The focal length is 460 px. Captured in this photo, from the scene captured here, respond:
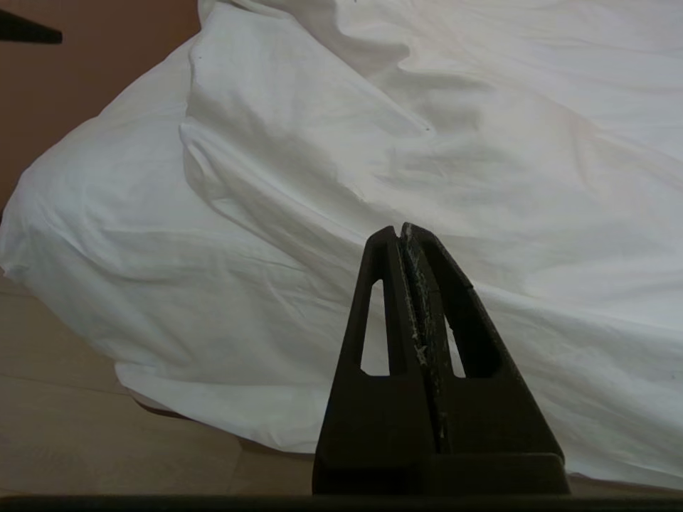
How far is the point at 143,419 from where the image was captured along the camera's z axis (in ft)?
2.976

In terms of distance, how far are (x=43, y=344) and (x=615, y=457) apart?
3.636 ft

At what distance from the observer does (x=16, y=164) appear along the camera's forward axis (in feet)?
4.466

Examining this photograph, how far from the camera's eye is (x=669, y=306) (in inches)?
11.60

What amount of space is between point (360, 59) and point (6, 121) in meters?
1.328

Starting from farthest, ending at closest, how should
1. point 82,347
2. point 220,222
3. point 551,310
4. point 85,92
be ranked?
point 85,92 → point 82,347 → point 220,222 → point 551,310

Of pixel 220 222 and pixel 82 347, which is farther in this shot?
pixel 82 347

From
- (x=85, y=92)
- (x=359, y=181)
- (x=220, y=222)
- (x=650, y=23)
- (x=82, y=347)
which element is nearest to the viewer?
(x=359, y=181)

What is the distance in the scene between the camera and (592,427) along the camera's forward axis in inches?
13.27

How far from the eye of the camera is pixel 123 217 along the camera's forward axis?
47.8 centimetres

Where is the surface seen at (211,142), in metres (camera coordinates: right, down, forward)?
(-0.118, -0.104, 0.432)

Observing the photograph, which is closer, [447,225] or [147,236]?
[447,225]

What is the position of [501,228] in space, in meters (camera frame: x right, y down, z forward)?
(0.113, -0.019, 0.317)

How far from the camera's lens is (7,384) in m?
0.985

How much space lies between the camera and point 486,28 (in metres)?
0.469

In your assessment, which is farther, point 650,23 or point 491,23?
point 650,23

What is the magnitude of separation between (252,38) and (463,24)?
20.8 centimetres

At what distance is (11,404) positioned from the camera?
950 millimetres

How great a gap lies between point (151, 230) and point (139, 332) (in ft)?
0.450

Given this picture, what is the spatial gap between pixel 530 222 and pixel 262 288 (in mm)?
253

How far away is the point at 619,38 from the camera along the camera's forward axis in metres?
0.597

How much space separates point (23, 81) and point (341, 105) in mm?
1369

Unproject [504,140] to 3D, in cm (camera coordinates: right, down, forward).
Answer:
(11.7, -8.3, 32.1)
